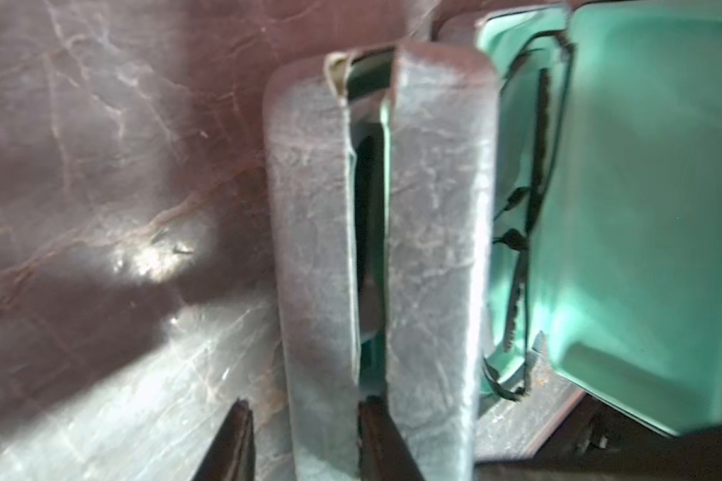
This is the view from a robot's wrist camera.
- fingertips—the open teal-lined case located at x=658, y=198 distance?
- Roughly 15.7 cm.
